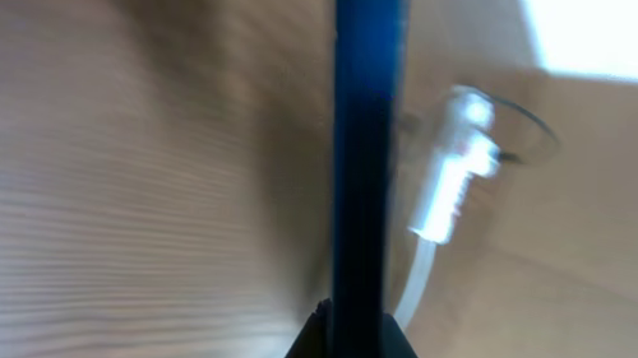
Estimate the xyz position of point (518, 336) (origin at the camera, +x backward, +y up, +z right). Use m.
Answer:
(-0.825, -0.333, 0.419)

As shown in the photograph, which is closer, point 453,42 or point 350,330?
point 350,330

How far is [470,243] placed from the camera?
85.0 cm

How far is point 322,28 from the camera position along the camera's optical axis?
0.320 meters

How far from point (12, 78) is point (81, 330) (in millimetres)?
131

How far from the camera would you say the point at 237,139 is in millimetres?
282

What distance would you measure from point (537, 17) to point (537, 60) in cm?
18.3

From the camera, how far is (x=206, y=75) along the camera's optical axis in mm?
250

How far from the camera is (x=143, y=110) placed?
225 mm

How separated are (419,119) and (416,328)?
0.380 meters

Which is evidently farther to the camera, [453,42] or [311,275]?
[453,42]

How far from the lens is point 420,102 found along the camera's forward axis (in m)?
0.494

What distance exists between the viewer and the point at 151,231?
247mm

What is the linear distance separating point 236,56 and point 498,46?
0.568 m

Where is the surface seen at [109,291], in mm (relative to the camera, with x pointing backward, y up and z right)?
(-235, -62, -114)

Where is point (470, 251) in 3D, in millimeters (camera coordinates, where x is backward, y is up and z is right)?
(-865, -157, 326)

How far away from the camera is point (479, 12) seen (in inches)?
22.52

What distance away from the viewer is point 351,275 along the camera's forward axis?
0.063m

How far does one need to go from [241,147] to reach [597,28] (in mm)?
719

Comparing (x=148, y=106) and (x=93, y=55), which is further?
(x=148, y=106)

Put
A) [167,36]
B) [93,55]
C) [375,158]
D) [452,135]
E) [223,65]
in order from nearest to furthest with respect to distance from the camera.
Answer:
[375,158]
[93,55]
[167,36]
[223,65]
[452,135]

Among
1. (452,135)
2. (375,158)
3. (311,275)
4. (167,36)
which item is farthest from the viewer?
(452,135)

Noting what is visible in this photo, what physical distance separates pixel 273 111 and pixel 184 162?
78 mm
